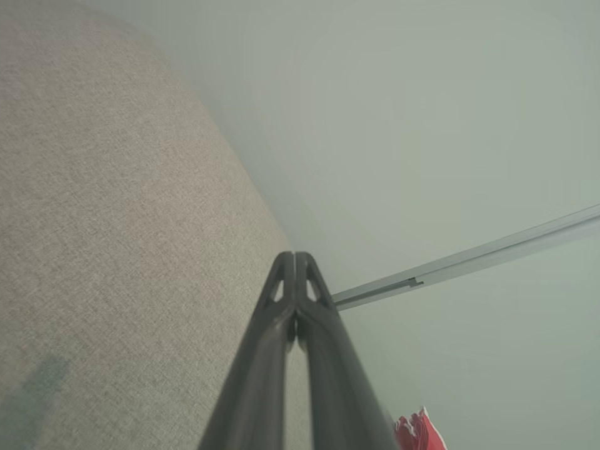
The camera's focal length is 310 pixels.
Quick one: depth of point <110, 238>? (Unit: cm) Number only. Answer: 19.3
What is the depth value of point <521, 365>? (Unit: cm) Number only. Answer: 83.2
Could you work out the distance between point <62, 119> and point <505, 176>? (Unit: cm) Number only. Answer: 73.3
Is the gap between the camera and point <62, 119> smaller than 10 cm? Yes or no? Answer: no
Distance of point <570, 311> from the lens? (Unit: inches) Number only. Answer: 29.1
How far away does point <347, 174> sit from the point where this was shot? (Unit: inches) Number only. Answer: 27.2
